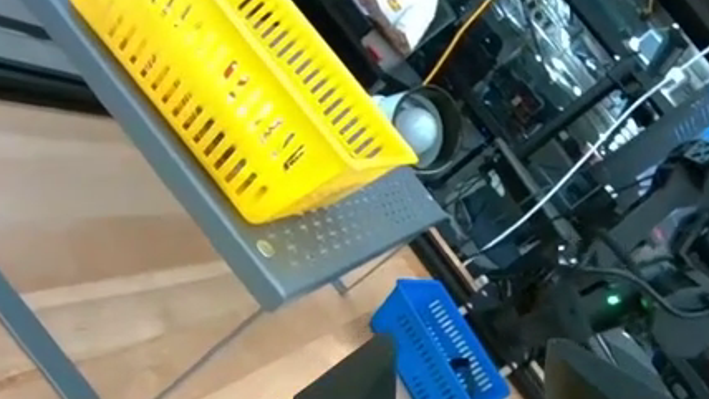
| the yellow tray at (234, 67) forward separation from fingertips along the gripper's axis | 0.13 m |
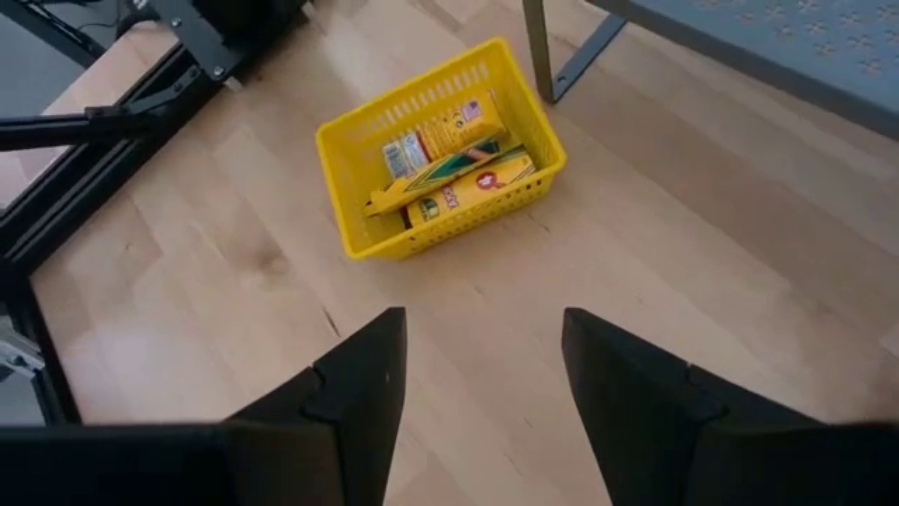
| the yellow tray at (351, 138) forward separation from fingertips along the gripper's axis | 0.26 m |
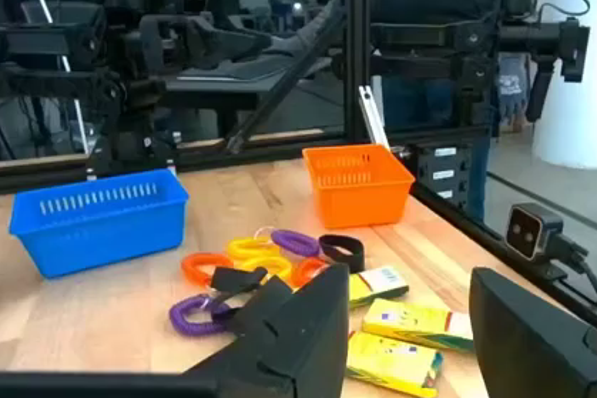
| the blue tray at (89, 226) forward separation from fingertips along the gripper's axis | 0.32 m |
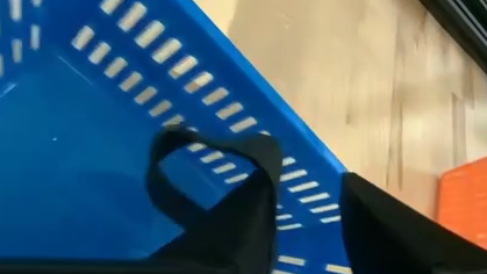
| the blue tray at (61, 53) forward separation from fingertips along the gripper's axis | 0.08 m |
